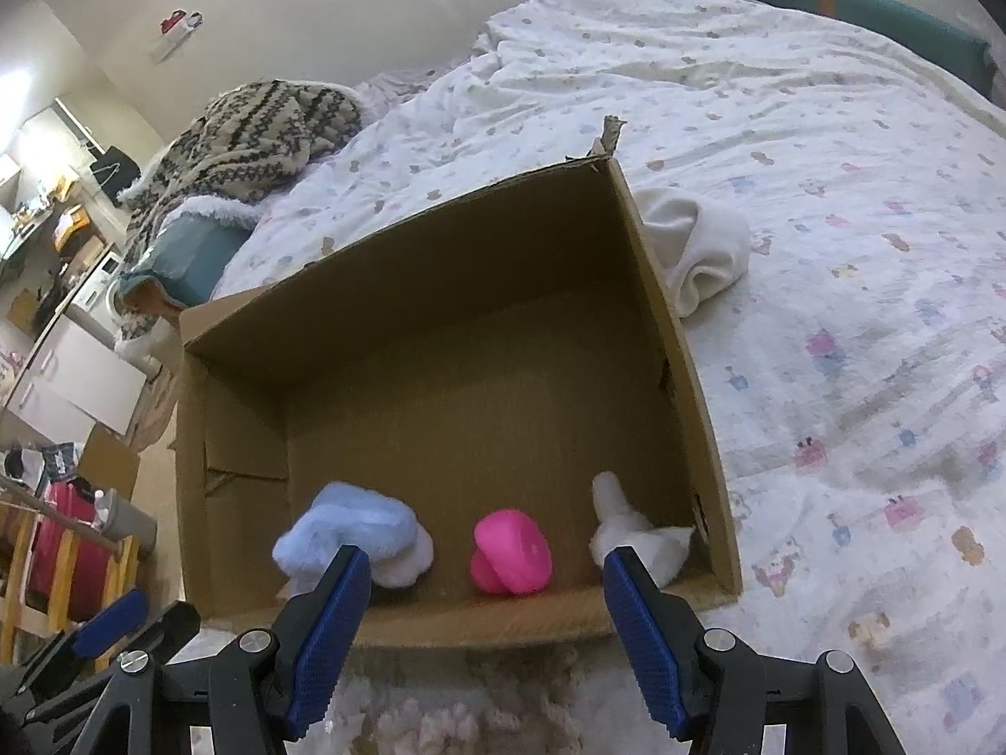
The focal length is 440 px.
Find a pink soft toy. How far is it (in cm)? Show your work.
Position in the image: (511, 552)
Endpoints: (511, 509), (511, 592)
Span in pixels = 592 - 509 = 83 px
Real span ≈ 4.1 cm
Depth = focal length * real span / span in pixels = 440 * 4.1 / 83 = 21.7 cm
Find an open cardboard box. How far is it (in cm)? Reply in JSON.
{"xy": [700, 406], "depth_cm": 13.1}
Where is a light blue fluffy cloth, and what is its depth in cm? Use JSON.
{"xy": [358, 534], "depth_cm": 21.1}
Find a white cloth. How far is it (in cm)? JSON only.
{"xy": [697, 249], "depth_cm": 22.7}
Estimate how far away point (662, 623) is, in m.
0.080
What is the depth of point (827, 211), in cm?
24.3
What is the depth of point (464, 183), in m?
0.511
